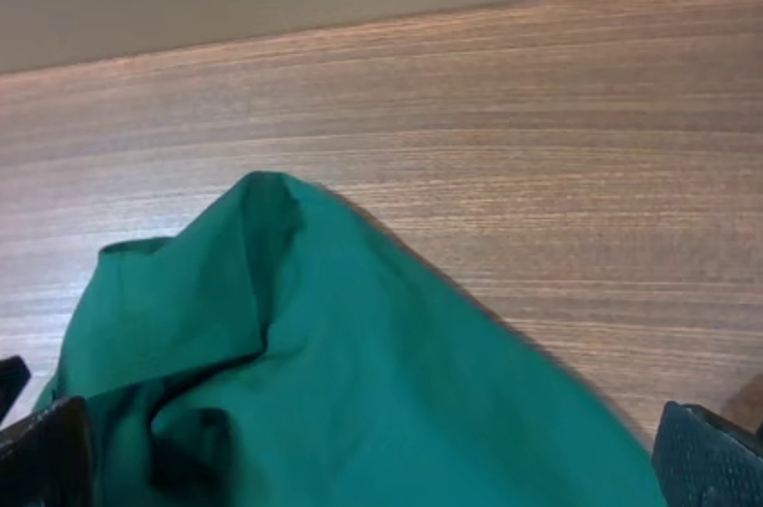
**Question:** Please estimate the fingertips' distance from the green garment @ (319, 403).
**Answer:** 0.262m.

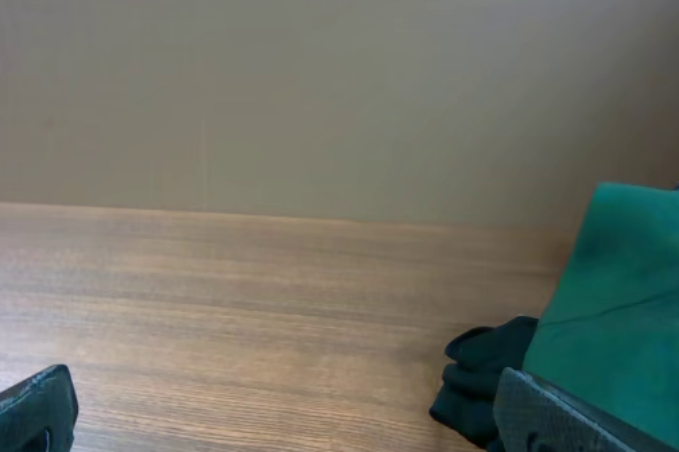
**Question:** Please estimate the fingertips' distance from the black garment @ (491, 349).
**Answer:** 0.256m.

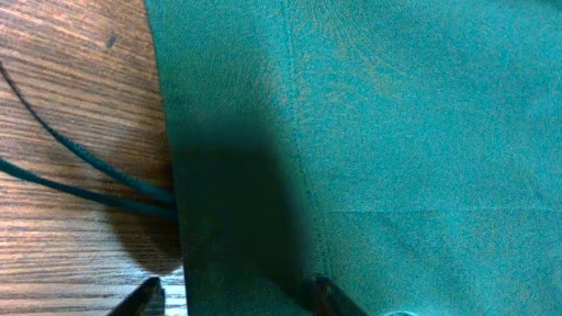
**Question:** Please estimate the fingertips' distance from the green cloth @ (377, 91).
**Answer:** 0.084m.

